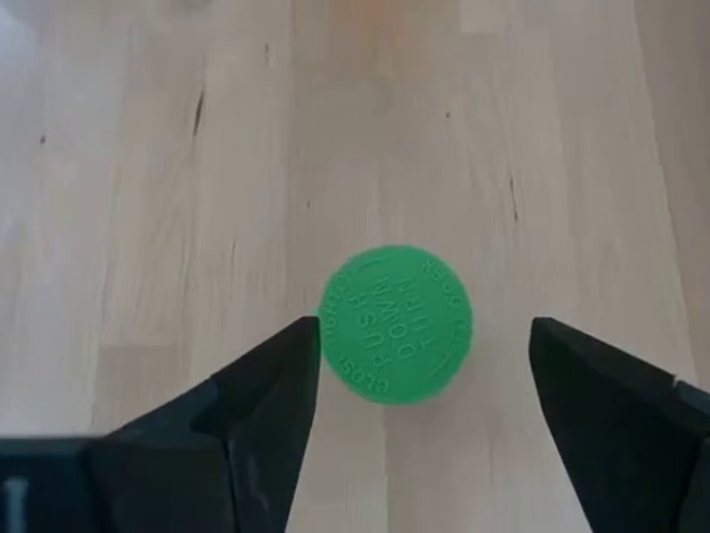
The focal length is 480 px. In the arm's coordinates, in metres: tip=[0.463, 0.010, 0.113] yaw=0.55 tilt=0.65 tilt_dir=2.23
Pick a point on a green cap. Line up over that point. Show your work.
Green cap: pixel (394, 313)
Spot straight below the gripper: (426, 351)
Error right in the picture ≈ -0.008 m
Error up in the picture ≈ 0.010 m
Picture right, in the arm's axes = (cos(yaw), sin(yaw)) = (cos(0.55), sin(0.55)) = (0.853, 0.523)
Picture up, in the arm's axes = (-sin(yaw), cos(yaw)) = (-0.523, 0.853)
Move = error right * picture right + error up * picture up = -0.008 * (0.853, 0.523) + 0.010 * (-0.523, 0.853) = (-0.012, 0.004) m
Goal = tip + move = (0.463, 0.010) + (-0.012, 0.004) = (0.451, 0.014) m
Distance to move = sqrt((-0.012)^2 + 0.004^2) = 0.013 m
Lined up before moving (within 0.02 m)? 0.013 < 0.02, so yes
